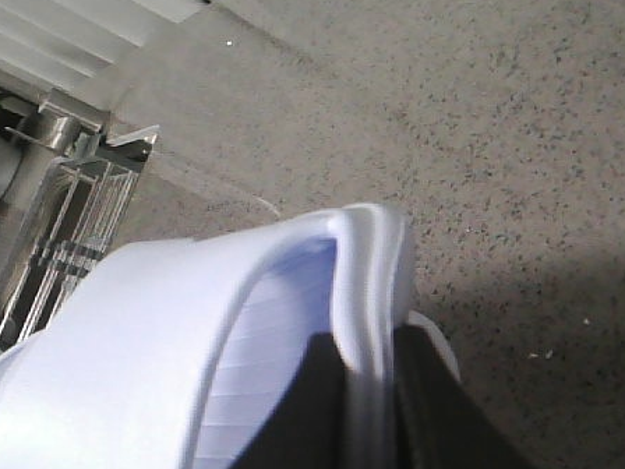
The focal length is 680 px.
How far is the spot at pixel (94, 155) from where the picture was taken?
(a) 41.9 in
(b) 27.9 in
a
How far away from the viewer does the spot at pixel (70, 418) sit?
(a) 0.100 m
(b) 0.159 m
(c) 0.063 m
b
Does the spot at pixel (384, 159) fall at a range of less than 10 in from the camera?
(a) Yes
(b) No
b
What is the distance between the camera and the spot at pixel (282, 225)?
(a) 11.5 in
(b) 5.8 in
b
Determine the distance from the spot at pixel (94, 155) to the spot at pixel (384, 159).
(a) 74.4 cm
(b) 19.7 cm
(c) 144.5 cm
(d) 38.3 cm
a
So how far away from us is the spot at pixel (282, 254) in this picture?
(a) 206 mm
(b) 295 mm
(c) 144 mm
c
